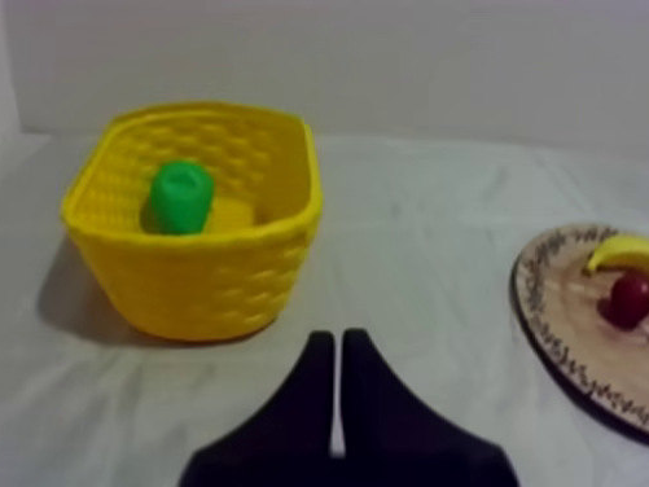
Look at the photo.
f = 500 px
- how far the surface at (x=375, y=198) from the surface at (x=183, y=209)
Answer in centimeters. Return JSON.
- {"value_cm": 23.0}
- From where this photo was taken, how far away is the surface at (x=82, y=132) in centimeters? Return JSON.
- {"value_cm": 64.7}
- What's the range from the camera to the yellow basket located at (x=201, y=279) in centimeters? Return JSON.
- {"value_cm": 32.4}
